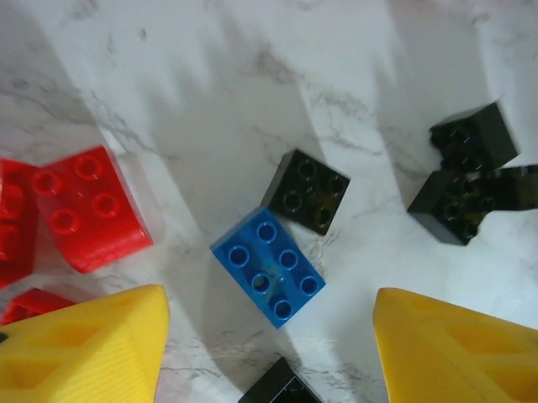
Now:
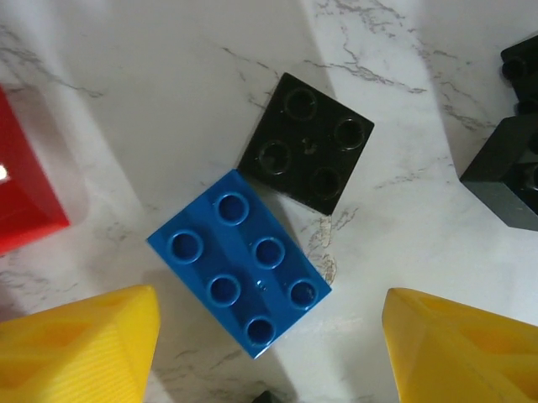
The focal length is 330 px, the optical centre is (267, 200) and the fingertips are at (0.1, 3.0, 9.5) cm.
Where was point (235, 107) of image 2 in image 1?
[261, 165]
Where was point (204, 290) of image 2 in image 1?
[249, 283]
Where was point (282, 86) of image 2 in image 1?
[295, 157]
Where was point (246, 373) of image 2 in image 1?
[267, 346]
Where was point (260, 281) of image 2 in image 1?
[282, 278]
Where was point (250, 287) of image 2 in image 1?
[276, 282]
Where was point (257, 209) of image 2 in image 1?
[281, 232]
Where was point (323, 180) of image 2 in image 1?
[320, 215]
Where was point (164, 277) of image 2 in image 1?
[213, 279]
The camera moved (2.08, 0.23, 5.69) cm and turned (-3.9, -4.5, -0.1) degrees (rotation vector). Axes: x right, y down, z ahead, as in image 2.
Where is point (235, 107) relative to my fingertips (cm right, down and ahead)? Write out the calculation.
Same point in image 1: (261, 165)
Lens distortion: small
With the camera's turn undone = (261, 165) rotated by (3.9, 4.5, 0.1) degrees = (287, 142)
Parallax in x = 287 - 235 = 52 px
Pixels from centre = 287 - 267 = 20 px
Depth = (focal length * move right - pixels from centre * move ahead) / parallax = (330 * 2.08 - 20 * 5.69) / 52 = (686.4 - 113.8) / 52 = 572.6 / 52 = 11.0 cm
Right of the camera = (x - centre x) * depth / focal length = (235 - 267) * 11.0 / 330 = -1.1 cm
Down from the camera = (y - centre y) * depth / focal length = (107 - 200) * 11.0 / 330 = -3.1 cm
From the fingertips = (right, down, depth) - fingertips = (-1.1, -3.1, 11.0) - (0.1, 3.0, 9.5) = (-1.2, -6.1, 1.5) cm
Would closing now pinch that exact spot? no
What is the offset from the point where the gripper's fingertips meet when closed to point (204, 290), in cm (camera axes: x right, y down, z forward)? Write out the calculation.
Same point in image 1: (249, 283)
Lens distortion: small
With the camera's turn undone = (249, 283) rotated by (3.9, 4.5, 0.1) degrees = (275, 259)
Parallax in x = 275 - 204 = 71 px
Pixels from centre = 275 - 267 = 8 px
Depth = (focal length * move right - pixels from centre * move ahead) / parallax = (330 * 2.08 - 8 * 5.69) / 71 = (686.4 - 45.52) / 71 = 640.88 / 71 = 9.0 cm
Right of the camera = (x - centre x) * depth / focal length = (204 - 267) * 9.0 / 330 = -1.7 cm
Down from the camera = (y - centre y) * depth / focal length = (290 - 200) * 9.0 / 330 = 2.5 cm
From the fingertips = (right, down, depth) - fingertips = (-1.7, 2.5, 9.0) - (0.1, 3.0, 9.5) = (-1.8, -0.5, -0.5) cm
Would closing now pinch that exact spot? yes
